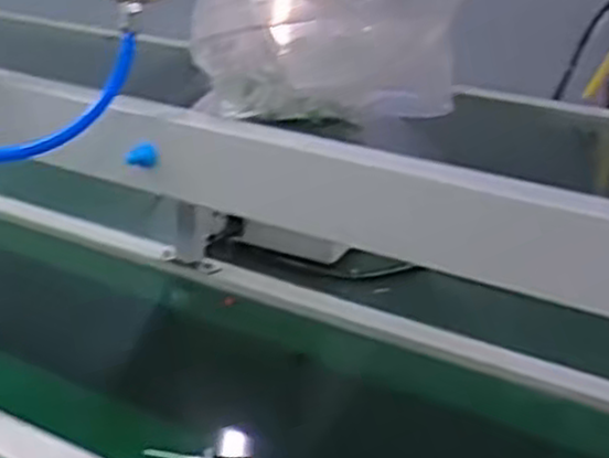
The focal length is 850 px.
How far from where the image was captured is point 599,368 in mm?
1009

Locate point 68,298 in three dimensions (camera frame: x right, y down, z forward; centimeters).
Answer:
(-33.4, 9.9, 118.7)

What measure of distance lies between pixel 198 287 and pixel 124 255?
0.114 metres

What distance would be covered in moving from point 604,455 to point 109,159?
2.387 ft

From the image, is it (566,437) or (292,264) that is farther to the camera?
(292,264)

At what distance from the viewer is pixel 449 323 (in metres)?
1.114

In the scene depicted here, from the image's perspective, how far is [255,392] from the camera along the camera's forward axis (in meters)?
1.201

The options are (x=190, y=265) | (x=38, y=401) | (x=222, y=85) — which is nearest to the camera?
(x=222, y=85)

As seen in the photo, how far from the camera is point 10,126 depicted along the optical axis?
0.727m

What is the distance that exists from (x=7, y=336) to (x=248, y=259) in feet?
1.178

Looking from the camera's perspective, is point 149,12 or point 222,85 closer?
point 222,85

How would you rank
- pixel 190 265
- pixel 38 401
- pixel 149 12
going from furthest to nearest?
1. pixel 190 265
2. pixel 149 12
3. pixel 38 401

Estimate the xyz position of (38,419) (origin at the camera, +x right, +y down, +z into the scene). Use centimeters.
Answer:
(-24.1, 17.4, 75.7)

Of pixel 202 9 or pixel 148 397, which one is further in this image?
pixel 148 397

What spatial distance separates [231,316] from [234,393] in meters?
0.109

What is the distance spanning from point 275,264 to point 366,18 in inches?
23.06

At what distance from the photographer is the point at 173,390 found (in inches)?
47.37

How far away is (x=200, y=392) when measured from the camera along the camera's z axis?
3.960 ft

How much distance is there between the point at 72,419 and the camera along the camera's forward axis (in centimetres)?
76.5

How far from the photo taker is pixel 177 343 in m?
1.200

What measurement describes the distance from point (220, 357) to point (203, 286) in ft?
0.349

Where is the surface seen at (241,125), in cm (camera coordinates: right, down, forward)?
(-4.9, -8.0, 65.7)

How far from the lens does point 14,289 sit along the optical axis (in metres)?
1.168
